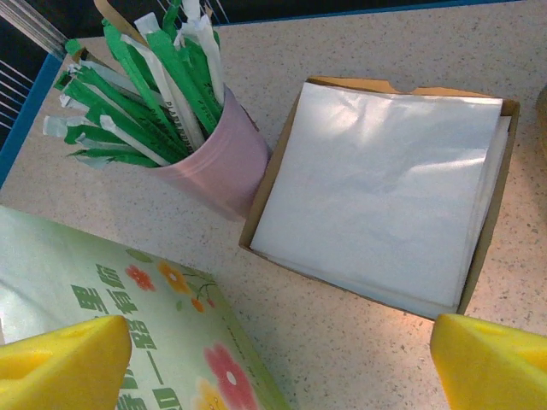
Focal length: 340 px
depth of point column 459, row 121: 32 cm
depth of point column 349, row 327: 34 cm
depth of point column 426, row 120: 33 cm
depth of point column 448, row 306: 28 cm
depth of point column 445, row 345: 9 cm
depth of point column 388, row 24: 44 cm
